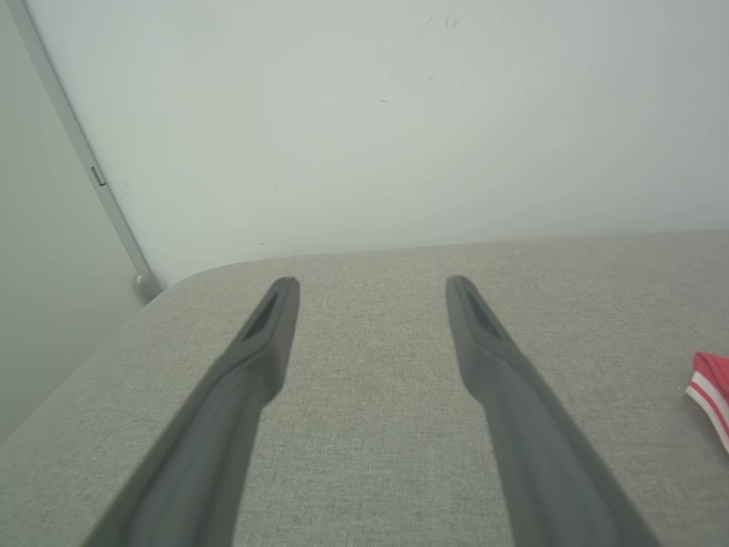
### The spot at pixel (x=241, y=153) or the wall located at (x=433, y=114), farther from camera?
The spot at pixel (x=241, y=153)

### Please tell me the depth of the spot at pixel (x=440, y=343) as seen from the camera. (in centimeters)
Approximately 29.6 centimeters

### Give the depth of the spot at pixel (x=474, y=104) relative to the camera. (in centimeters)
Approximately 54.4 centimeters

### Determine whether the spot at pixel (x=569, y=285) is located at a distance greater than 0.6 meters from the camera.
No

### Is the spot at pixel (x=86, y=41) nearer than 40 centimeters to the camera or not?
No

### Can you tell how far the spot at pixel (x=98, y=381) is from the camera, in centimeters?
Approximately 34.6 centimeters

